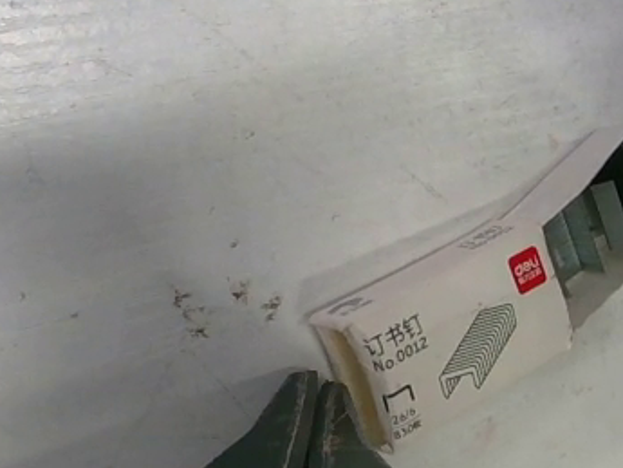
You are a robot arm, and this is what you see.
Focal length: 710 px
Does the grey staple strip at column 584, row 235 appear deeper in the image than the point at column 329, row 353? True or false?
true
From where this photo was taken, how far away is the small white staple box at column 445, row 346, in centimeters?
14.1 centimeters
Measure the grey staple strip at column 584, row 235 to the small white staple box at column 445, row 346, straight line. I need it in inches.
2.1 inches
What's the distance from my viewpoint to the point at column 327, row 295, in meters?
0.150 meters
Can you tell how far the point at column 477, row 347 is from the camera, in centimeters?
14.4 centimeters
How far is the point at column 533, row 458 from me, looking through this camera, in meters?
0.179 meters
